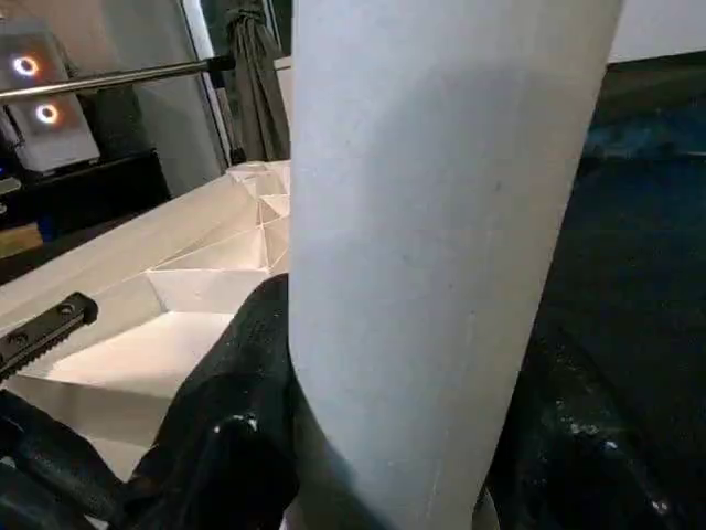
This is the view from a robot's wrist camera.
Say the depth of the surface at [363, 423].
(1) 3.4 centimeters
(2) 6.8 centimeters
(2)
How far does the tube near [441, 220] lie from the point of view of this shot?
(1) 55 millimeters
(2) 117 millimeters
(1)
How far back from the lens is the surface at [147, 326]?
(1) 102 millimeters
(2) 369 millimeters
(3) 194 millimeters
(2)
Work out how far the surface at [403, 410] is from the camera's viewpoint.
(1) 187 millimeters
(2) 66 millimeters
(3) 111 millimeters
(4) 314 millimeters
(2)
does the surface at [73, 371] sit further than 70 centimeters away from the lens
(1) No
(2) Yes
(1)
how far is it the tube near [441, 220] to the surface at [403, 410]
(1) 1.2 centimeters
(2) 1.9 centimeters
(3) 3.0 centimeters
(3)
